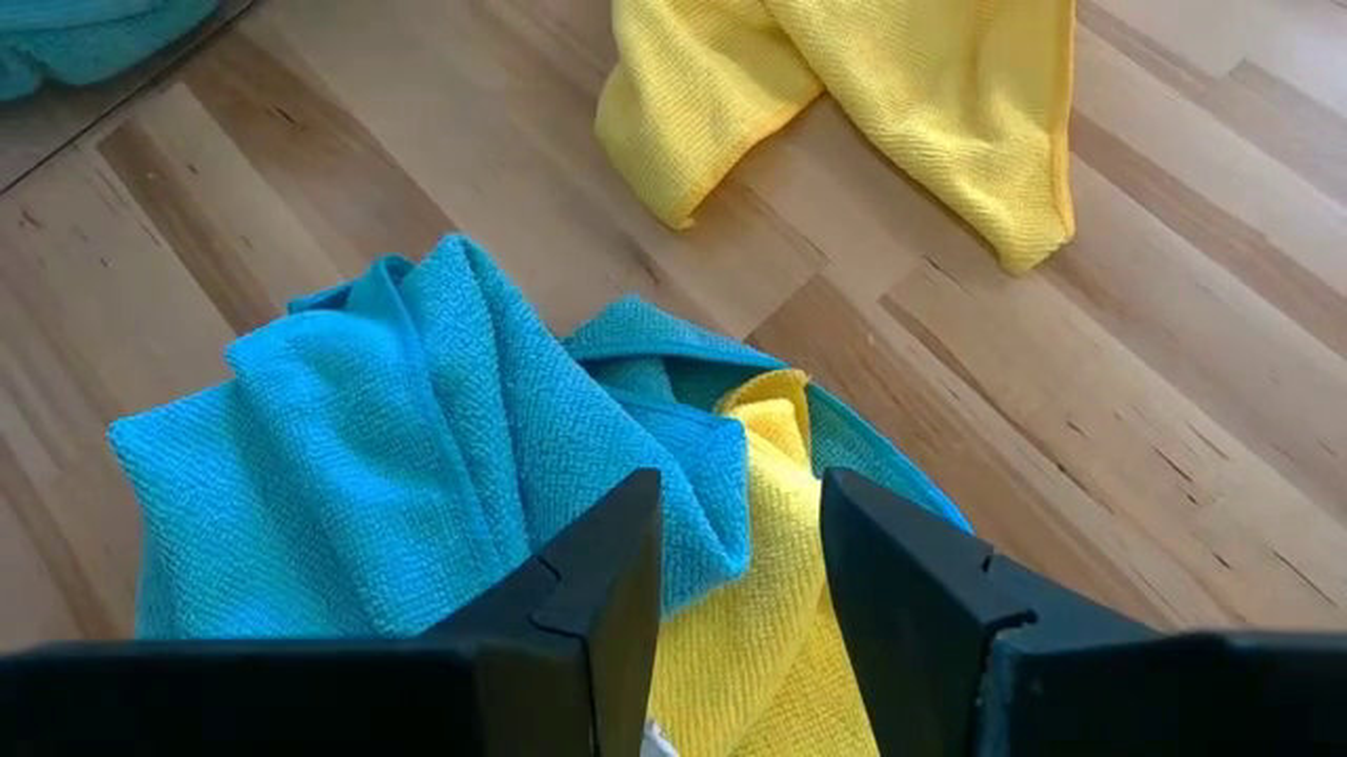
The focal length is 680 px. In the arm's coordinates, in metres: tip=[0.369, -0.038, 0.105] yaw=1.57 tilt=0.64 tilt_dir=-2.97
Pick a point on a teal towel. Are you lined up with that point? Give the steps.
Teal towel: pixel (400, 453)
Spot straight below the gripper: (762, 519)
Offset right in the image ≈ -0.087 m
Offset up in the image ≈ 0.016 m
Image right, in the arm's axes = (cos(yaw), sin(yaw)) = (cos(1.57), sin(1.57)) = (0.001, 1.000)
Image up, in the arm's axes = (-sin(yaw), cos(yaw)) = (-1.000, 0.001)
Move = offset right · image right + offset up · image up = -0.087 · (0.001, 1.000) + 0.016 · (-1.000, 0.001) = (-0.016, -0.087) m
Goal = tip + move = (0.369, -0.038) + (-0.016, -0.087) = (0.353, -0.125) m
Distance to move = √((-0.016)² + (-0.087)²) = 0.088 m
Lined up (within 0.02 m)? 0.088 ≥ 0.02, so no
